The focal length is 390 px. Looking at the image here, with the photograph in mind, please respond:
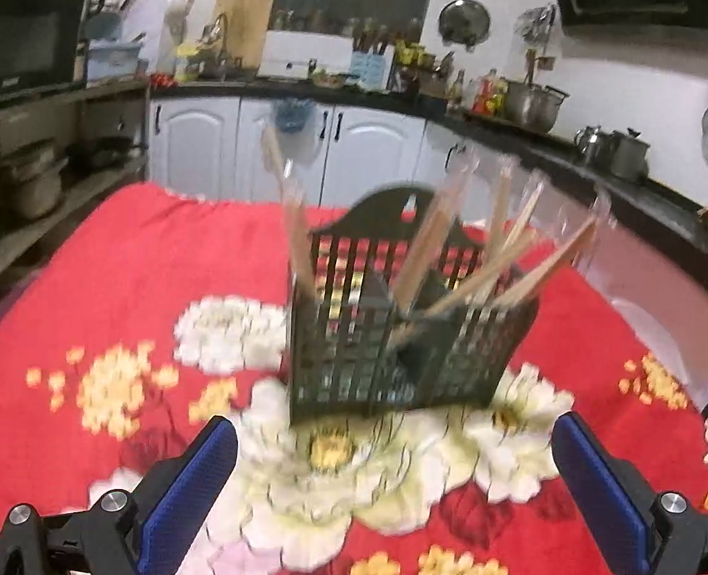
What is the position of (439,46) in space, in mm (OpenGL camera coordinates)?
(450, 1389, -1868)

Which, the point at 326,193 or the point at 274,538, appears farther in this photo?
the point at 326,193

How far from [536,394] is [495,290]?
0.111m

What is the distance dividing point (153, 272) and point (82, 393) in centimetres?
18.8

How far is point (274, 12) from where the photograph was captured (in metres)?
1.768

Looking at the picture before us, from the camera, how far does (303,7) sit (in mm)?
1803

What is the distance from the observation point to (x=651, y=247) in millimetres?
458

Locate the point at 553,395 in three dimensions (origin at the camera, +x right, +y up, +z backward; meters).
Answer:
(0.187, -0.101, -0.320)

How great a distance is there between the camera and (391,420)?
10.97 inches

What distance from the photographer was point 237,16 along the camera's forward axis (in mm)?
1665

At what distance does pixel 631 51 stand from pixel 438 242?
152.9cm

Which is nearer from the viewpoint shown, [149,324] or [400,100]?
[149,324]

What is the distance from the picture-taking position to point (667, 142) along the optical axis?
0.871m

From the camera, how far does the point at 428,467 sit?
0.247 meters

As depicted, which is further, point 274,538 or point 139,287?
point 139,287

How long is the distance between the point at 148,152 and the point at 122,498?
5.920ft

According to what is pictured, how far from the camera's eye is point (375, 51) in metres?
1.879
